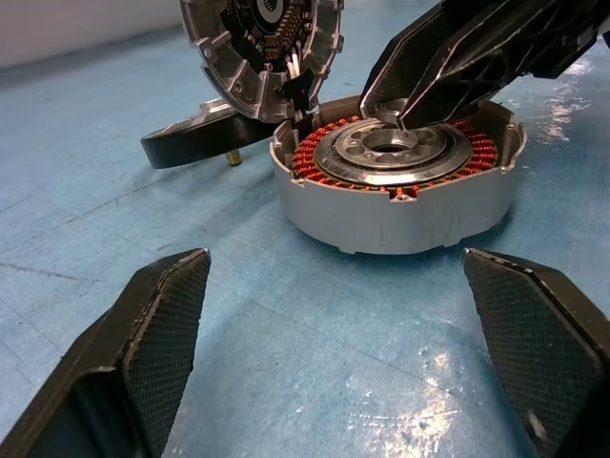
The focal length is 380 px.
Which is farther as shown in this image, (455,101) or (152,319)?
(455,101)

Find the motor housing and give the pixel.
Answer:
(400,215)

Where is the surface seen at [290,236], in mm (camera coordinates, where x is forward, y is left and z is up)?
(154, 7, -1)

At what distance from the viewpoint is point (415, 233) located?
119 millimetres

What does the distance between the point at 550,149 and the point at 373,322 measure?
0.141m

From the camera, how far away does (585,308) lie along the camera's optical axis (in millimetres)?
66

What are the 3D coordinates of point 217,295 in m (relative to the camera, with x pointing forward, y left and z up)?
(0.130, 0.031, -0.021)

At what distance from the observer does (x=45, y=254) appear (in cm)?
15.9

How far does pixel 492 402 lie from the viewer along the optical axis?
9.1 cm

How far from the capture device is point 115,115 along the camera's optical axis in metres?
0.297

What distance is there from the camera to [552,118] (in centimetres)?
21.3

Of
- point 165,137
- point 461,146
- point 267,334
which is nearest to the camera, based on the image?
point 267,334

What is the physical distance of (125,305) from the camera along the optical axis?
70mm

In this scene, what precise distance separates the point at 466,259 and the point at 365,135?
0.251ft

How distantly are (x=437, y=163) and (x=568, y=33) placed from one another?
6.0cm

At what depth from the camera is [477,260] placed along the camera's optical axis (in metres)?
0.093

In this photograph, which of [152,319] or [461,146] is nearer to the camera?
[152,319]

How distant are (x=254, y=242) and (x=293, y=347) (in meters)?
0.055
